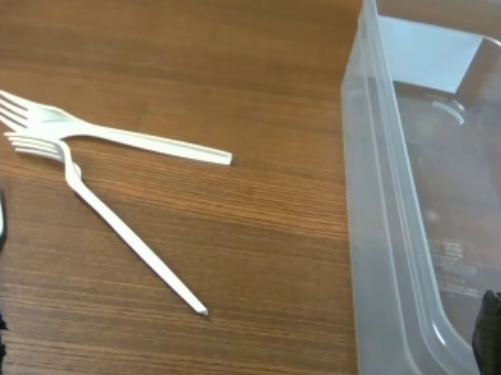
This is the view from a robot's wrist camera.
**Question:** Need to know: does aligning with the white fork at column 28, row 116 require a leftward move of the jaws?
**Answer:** yes

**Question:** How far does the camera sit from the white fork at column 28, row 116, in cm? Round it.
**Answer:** approx. 35 cm

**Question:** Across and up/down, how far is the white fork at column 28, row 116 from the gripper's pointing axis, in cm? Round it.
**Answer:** left 15 cm, then down 6 cm

